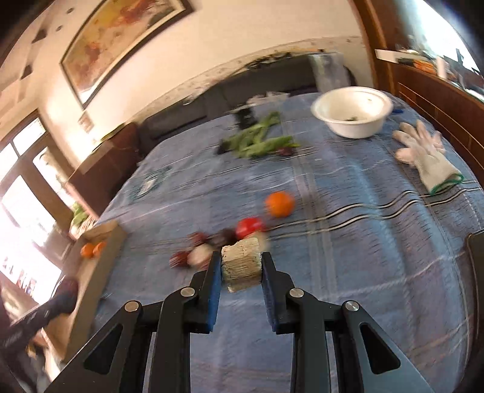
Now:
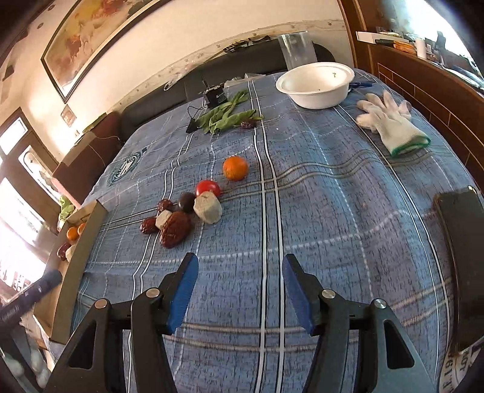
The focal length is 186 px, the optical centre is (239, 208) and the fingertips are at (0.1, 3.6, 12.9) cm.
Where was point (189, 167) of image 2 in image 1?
[224, 196]
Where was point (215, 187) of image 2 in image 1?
[260, 225]
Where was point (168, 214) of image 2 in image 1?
[206, 252]
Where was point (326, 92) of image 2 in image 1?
[367, 122]
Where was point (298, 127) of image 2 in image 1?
[340, 160]
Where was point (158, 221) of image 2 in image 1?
[193, 257]
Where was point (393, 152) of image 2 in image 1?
[431, 191]
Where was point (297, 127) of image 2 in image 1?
[338, 160]
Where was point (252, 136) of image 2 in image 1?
[292, 167]
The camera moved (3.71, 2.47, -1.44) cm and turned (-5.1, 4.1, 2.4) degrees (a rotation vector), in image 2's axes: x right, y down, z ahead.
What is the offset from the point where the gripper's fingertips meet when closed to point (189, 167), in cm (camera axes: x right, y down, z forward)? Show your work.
Match in image 1: (224, 196)
Lens distortion: too large to triangulate
Estimated depth ≈ 28.0 cm
Right of the camera ≈ -7.7 cm
Down from the camera ≈ -6.5 cm
From the fingertips = (right, down, depth) - fingertips = (-7.7, -6.5, 28.0) - (0.1, 3.6, 12.9) = (-7.8, -10.1, 15.1) cm
Would closing now pinch that exact spot? no
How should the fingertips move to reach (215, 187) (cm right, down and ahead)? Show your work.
Match in image 1: (260, 225)
Lens distortion: small
Without the rotation = (260, 225) rotated by (5.1, -4.1, -2.4) degrees = (247, 208)
Disparity in x = 247 - 215 = 32 px
Pixels from centre = 247 - 239 = 8 px
Depth = (focal length × move right - pixels from centre × move ahead) / disparity = (186 × 3.71 - 8 × (-1.44)) / 32 = (690.06 - (-11.52)) / 32 = 701.58 / 32 = 21.9 cm
Right of the camera = (x - centre x) × depth / focal length = (215 - 239) × 21.9 / 186 = -2.8 cm
Down from the camera = (y - centre y) × depth / focal length = (187 - 208) × 21.9 / 186 = -2.5 cm
From the fingertips = (right, down, depth) - fingertips = (-2.8, -2.5, 21.9) - (0.1, 3.6, 12.9) = (-2.9, -6.1, 9.0) cm
Would closing now pinch that exact spot? no
